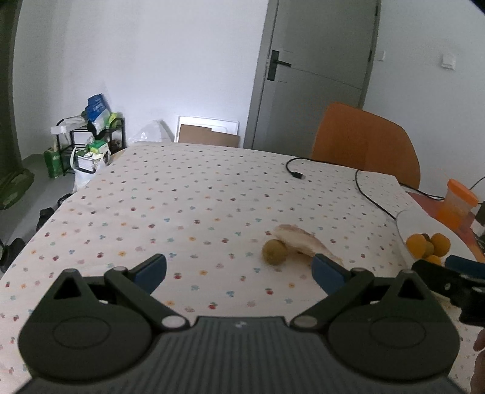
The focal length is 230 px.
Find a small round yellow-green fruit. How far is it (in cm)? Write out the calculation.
Position in the image: (275, 252)
Edges: (263, 246), (285, 259)
Span in pixels = √((285 - 263)² + (259 - 246)²) = 26 px
Real span ≈ 2.7 cm
Distance from the camera = focal length · real span / span in pixels = 230 · 2.7 / 26 = 23.9 cm
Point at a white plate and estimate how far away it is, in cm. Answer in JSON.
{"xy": [411, 222], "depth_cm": 30.7}
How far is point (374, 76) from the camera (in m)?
1.318
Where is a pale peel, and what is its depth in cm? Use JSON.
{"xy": [292, 235], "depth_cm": 23.4}
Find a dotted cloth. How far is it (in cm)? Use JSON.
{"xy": [206, 207], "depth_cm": 30.8}
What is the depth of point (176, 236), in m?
0.251
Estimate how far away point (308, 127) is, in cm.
163.5
